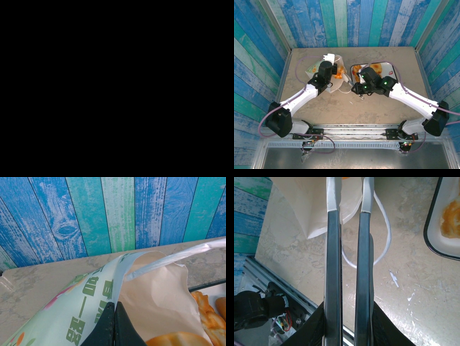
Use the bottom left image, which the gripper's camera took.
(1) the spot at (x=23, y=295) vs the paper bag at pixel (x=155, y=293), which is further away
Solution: The spot at (x=23, y=295).
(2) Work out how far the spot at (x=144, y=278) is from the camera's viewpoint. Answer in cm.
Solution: 13.5 centimetres.
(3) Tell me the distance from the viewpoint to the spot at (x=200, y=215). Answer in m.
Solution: 0.480 metres.
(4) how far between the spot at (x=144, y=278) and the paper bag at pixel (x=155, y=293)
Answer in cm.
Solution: 1.9 centimetres.
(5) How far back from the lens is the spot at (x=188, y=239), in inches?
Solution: 21.3 inches.
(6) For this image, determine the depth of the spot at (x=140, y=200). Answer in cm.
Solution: 42.9 centimetres.
